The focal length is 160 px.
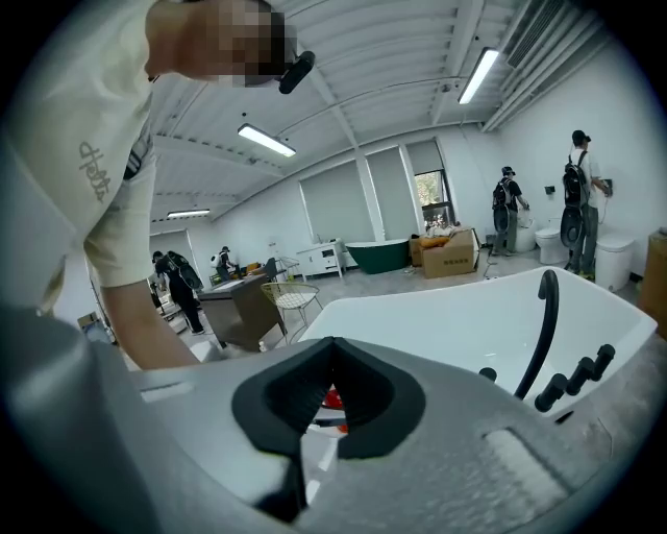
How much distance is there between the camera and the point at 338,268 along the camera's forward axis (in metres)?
3.284

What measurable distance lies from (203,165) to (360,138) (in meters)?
3.019

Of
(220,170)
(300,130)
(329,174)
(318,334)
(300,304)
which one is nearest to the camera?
(318,334)

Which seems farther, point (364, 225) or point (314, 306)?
point (364, 225)

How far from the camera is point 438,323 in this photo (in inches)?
21.99

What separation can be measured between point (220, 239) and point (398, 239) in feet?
18.006

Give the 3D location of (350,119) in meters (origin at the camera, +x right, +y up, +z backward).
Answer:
(0.270, 2.463, -2.099)

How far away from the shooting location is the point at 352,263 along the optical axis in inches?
140.62

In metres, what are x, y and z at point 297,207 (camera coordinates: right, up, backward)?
(-0.915, 1.423, -3.691)

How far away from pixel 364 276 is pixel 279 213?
8.784 feet

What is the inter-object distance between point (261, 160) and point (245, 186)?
4.076ft

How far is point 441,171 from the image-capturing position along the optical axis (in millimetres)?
2673

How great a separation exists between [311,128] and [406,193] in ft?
7.345

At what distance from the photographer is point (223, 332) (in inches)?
55.04

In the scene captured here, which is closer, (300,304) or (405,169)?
(300,304)

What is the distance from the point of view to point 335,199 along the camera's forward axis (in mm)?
3467

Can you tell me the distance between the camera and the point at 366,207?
331.9cm

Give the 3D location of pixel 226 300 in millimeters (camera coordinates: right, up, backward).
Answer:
(-939, -314, -1196)

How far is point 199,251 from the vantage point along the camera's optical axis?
4301 mm

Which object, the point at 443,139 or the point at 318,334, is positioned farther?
the point at 443,139

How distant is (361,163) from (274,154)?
1.810 meters

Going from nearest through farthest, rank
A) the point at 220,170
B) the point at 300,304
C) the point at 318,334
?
the point at 318,334, the point at 300,304, the point at 220,170

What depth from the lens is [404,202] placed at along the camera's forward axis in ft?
10.029
